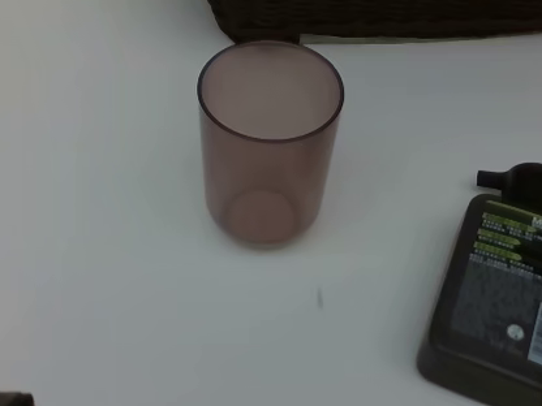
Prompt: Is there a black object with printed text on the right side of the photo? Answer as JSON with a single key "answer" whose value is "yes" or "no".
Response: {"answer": "yes"}

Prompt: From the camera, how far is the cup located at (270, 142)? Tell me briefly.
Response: About 35.3 centimeters from the camera.

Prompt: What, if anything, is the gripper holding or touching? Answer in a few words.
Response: Nothing visible

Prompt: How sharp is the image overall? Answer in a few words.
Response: Slightly soft and blurry

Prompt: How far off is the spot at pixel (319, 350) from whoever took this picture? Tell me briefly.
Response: Around 40.2 centimeters.

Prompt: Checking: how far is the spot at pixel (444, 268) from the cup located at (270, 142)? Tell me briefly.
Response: About 14.2 centimeters apart.

